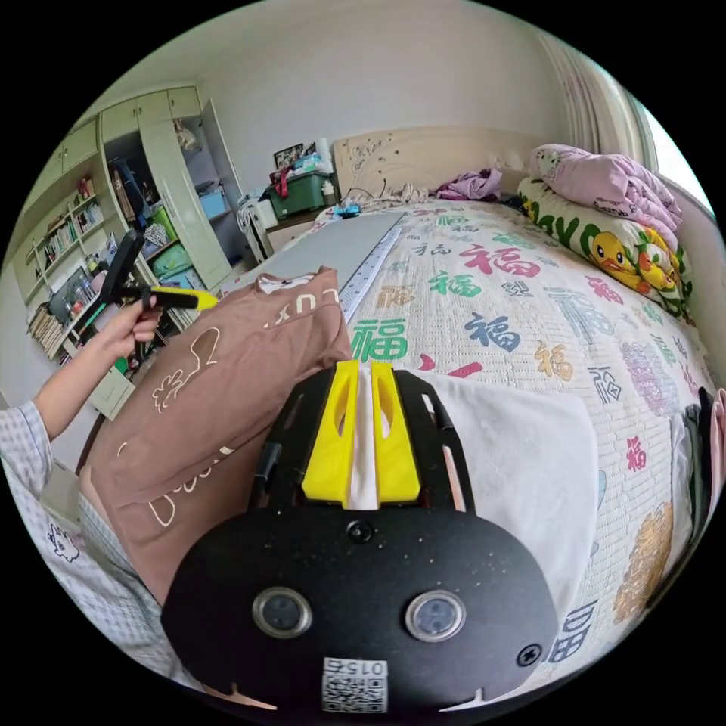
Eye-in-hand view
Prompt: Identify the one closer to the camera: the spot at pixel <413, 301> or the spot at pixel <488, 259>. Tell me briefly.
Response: I'd say the spot at pixel <413, 301>.

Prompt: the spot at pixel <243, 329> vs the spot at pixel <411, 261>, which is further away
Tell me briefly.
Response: the spot at pixel <411, 261>

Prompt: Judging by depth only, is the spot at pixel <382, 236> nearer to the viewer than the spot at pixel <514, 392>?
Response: no

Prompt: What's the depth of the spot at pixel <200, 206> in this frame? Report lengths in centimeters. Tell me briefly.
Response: The spot at pixel <200, 206> sits about 167.3 cm away.

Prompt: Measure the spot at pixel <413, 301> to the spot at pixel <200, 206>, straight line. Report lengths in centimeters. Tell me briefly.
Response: Best guess: 298.9 cm.

